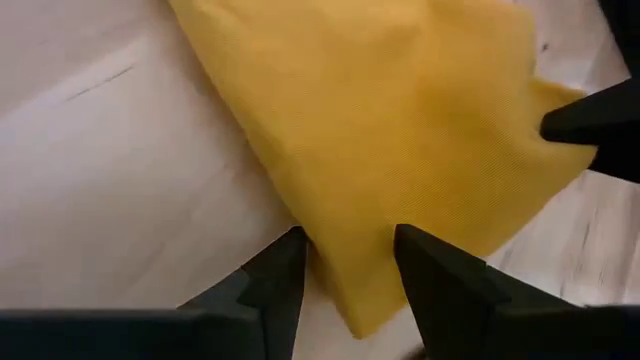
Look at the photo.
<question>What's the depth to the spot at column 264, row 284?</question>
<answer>6.5 cm</answer>
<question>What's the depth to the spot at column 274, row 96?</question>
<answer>10.4 cm</answer>
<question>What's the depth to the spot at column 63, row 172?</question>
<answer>7.8 cm</answer>
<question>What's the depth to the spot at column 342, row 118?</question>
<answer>11.8 cm</answer>
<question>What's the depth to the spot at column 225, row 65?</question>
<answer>9.7 cm</answer>
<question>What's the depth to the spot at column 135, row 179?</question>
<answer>8.5 cm</answer>
